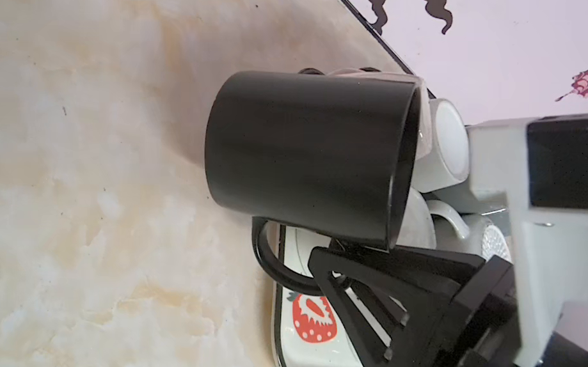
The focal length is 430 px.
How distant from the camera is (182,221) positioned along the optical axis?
0.291 metres

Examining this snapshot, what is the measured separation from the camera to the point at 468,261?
0.236 meters

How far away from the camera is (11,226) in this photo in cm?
20.4

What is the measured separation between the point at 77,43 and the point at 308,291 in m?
0.213

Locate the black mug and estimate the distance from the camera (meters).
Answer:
(306, 154), 0.225 meters

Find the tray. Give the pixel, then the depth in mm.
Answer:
(309, 363), 363 mm

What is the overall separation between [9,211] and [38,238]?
2.0cm

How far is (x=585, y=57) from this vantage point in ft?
2.146

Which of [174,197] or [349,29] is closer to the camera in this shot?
[174,197]

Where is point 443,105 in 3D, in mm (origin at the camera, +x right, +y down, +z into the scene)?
(120, -63, 390)

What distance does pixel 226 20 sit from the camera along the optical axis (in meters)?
0.356

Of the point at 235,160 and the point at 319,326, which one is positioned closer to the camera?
the point at 235,160

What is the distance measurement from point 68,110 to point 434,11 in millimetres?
493

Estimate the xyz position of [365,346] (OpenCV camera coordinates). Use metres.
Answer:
(0.034, 0.079, 0.239)

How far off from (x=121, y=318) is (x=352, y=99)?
177 millimetres

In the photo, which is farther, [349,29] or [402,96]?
[349,29]

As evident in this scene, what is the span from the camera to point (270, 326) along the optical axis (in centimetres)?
33.9

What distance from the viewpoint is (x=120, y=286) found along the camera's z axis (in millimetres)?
249

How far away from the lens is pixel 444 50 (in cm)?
64.2
